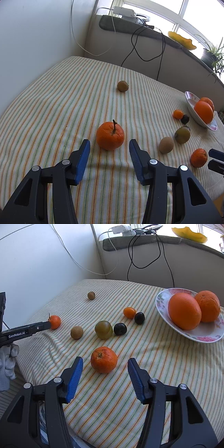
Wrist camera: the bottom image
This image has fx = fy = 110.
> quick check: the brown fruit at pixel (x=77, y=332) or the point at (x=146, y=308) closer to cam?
brown fruit at pixel (x=77, y=332)
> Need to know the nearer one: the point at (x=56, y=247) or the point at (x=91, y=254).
point at (x=56, y=247)
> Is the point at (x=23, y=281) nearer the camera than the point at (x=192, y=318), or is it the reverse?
point at (x=192, y=318)
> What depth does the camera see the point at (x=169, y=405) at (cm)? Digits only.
10.4
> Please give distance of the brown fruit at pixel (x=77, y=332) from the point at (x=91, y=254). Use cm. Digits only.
51.6
